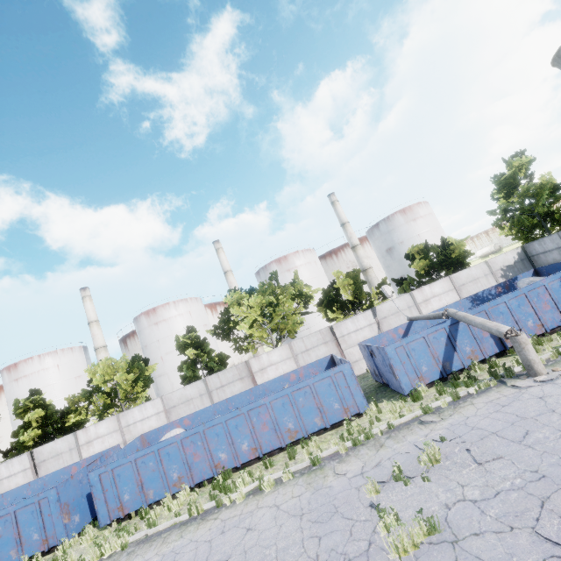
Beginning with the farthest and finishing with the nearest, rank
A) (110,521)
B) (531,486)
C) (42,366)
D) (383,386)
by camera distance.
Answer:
1. (42,366)
2. (383,386)
3. (110,521)
4. (531,486)

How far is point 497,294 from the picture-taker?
1669cm

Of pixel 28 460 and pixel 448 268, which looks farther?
pixel 448 268

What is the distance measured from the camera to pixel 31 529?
11164 millimetres

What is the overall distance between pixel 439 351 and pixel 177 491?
12.3 metres

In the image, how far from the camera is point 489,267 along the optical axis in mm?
19812

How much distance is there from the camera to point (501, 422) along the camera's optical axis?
7695 mm

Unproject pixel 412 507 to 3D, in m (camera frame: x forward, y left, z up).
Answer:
(5.99, -2.82, -4.86)

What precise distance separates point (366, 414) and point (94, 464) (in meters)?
13.2

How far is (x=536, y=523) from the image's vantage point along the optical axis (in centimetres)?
468

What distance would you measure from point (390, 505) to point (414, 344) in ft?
23.3

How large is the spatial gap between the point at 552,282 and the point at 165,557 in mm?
17786

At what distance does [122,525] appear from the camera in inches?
433

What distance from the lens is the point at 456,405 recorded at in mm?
9602

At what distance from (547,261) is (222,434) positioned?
75.2 feet

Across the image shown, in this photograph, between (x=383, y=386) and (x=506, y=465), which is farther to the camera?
(x=383, y=386)

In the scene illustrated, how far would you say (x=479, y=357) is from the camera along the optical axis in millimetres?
11969

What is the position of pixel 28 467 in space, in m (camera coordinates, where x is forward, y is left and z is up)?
(17.83, 16.02, -11.89)

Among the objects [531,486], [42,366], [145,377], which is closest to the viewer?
[531,486]

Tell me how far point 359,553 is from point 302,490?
3.14m

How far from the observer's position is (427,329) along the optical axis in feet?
39.9

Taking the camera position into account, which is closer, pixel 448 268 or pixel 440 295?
pixel 440 295

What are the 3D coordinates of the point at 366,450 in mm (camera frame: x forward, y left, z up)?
(9117, -2806, -5513)
